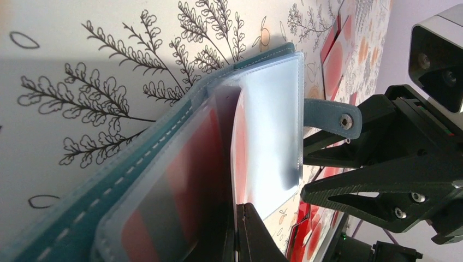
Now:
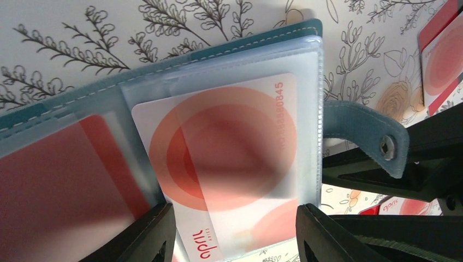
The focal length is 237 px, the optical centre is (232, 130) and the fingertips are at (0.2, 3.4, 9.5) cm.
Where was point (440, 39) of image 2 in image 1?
[330, 56]
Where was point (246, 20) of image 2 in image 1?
[241, 34]
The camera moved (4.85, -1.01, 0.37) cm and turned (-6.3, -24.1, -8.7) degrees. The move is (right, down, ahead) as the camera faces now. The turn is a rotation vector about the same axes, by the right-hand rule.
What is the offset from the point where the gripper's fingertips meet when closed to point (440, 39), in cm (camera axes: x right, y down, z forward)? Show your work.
In image 1: (330, 56)
Lens distortion: small
With the camera's turn undone = (330, 56) rotated by (6.3, 24.1, 8.7) degrees = (512, 24)
Disparity in x = 512 - 440 = 72 px
Pixels from centre = 512 - 232 = 280 px
Depth = (focal length * move right - pixels from centre * move ahead) / disparity = (237 * 4.85 - 280 * 0.37) / 72 = (1149.45 - 103.6) / 72 = 1045.85 / 72 = 14.5 cm
Right of the camera ≈ 12.9 cm
Down from the camera ≈ -5.7 cm
Offset = (right, down, depth) - fingertips = (12.9, -5.7, 14.5) - (0.2, 3.4, 9.5) = (12.7, -9.1, 5.0) cm
Is that point where the fingertips would close? no
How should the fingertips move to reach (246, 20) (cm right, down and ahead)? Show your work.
In image 1: (241, 34)
Lens distortion: small
With the camera's turn undone = (241, 34) rotated by (6.3, 24.1, 8.7) degrees = (373, -2)
Disparity in x = 373 - 246 = 127 px
Pixels from centre = 373 - 232 = 141 px
Depth = (focal length * move right - pixels from centre * move ahead) / disparity = (237 * 4.85 - 141 * 0.37) / 127 = (1149.45 - 52.17) / 127 = 1097.28 / 127 = 8.6 cm
Right of the camera = (x - centre x) * depth / focal length = (246 - 232) * 8.6 / 237 = 0.5 cm
Down from the camera = (y - centre y) * depth / focal length = (20 - 130) * 8.6 / 237 = -4.0 cm
Offset = (right, down, depth) - fingertips = (0.5, -4.0, 8.6) - (0.2, 3.4, 9.5) = (0.3, -7.4, -0.9) cm
Is that point where the fingertips would close? no
